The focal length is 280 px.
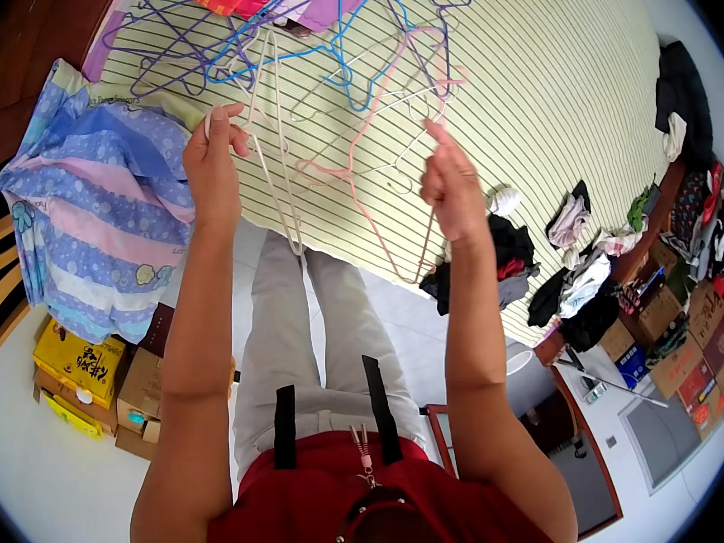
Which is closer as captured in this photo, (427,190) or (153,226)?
(427,190)

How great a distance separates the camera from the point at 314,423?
1.254ft

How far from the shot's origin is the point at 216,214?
240 mm

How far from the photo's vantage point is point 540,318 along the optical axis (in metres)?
1.055

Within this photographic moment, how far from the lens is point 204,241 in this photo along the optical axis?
0.797ft

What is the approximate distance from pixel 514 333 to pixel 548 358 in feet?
1.056

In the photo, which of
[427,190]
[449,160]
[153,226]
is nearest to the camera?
[449,160]

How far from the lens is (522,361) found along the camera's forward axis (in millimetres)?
1917

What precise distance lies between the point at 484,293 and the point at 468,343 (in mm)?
66

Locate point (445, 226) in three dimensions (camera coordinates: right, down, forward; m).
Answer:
(0.106, -0.056, 0.338)

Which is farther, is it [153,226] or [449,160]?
[153,226]

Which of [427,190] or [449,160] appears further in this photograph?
[427,190]

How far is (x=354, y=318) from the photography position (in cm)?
63.5

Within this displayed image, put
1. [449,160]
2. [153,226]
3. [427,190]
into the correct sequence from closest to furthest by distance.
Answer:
[449,160] < [427,190] < [153,226]

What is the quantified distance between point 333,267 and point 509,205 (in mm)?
523

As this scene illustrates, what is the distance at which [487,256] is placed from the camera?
12.42 inches

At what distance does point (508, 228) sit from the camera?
71.8cm

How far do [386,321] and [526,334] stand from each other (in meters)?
0.738

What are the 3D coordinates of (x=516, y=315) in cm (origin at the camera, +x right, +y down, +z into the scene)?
(67.3, 19.7, 106.7)

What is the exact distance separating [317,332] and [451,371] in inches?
15.38

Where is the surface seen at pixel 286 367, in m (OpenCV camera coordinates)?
(-0.142, 0.186, 0.498)

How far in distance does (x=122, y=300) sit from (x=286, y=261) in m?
0.467

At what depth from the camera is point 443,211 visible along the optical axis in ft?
1.071
